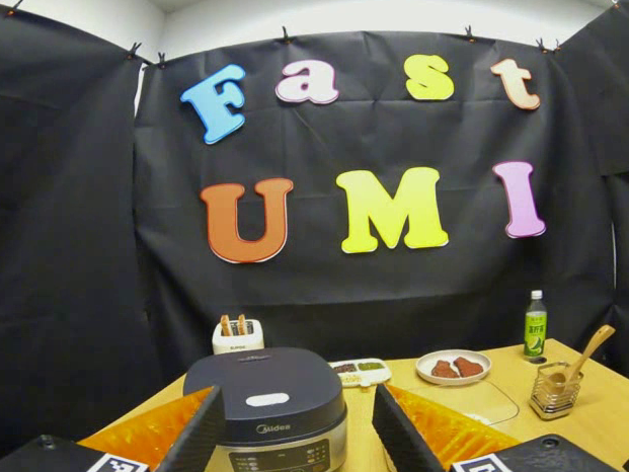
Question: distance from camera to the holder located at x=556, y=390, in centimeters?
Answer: approx. 39.1 centimeters

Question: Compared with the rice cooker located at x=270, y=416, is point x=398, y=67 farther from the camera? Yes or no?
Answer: yes

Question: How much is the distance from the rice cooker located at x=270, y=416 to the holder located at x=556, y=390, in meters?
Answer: approx. 0.502 meters

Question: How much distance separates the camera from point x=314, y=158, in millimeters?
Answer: approx. 1059 millimeters

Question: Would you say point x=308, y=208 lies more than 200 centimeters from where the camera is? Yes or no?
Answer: no

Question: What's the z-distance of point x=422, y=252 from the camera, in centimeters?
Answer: approx. 99.8 centimeters

